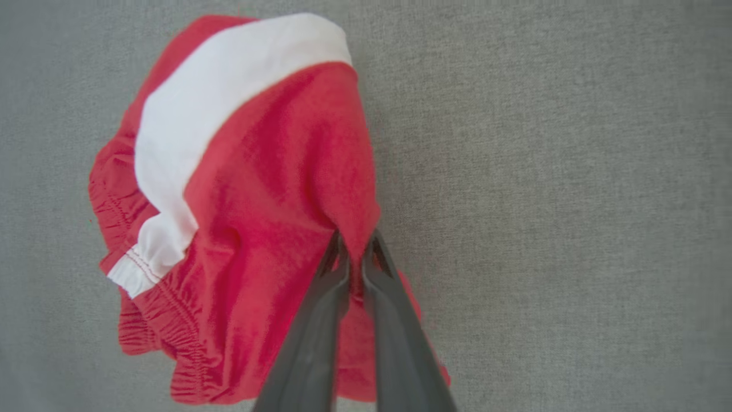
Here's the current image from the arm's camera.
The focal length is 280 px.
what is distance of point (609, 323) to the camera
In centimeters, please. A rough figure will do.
The depth is 13 centimeters.
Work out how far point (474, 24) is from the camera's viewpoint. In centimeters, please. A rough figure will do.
It's 14 centimeters away.
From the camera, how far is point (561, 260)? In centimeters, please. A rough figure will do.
Roughly 13 centimeters from the viewpoint.
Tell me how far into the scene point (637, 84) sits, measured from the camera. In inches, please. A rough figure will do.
Somewhere near 5 inches.
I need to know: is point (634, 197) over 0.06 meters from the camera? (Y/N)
Y
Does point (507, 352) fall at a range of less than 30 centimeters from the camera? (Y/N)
Y
